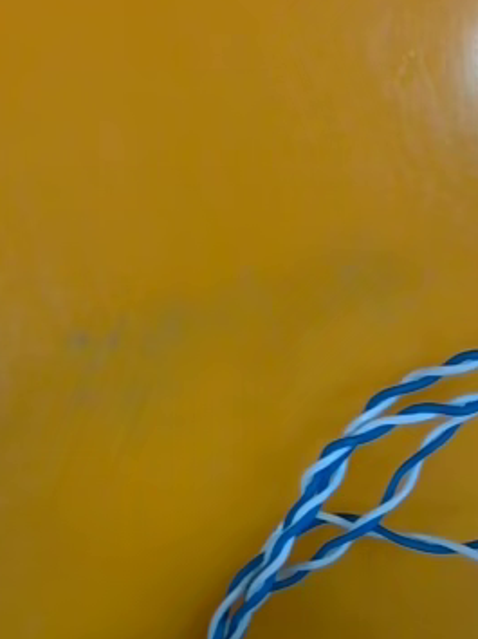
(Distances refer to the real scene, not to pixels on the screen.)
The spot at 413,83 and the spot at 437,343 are 1.4 in apart.
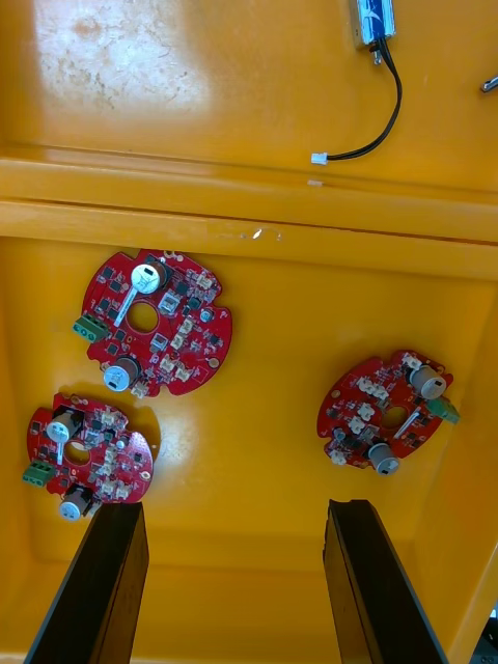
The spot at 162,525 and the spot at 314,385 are 6.5 in apart.
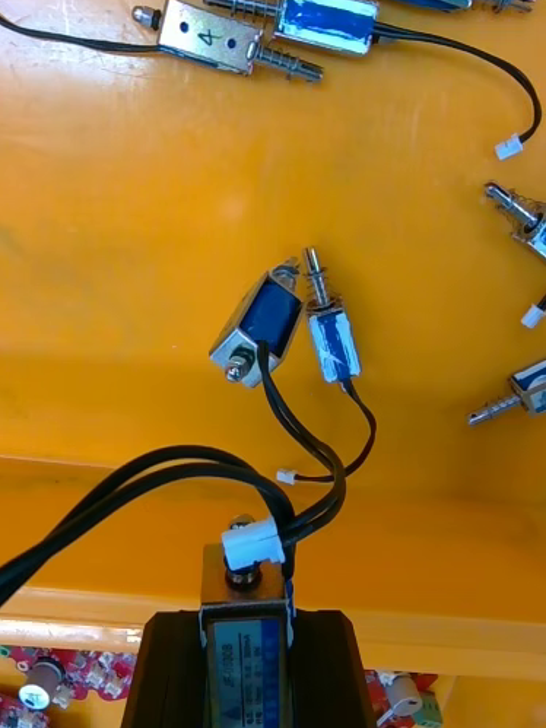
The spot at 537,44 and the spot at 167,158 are 5.1 in apart.
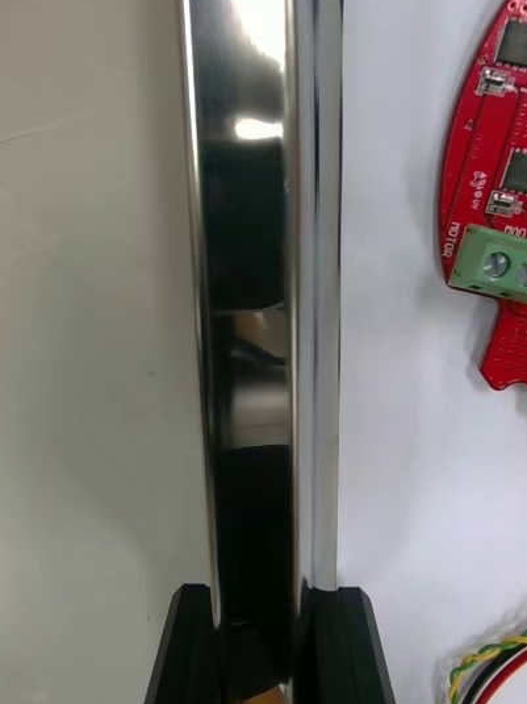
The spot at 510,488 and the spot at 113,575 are 3.4 in apart.
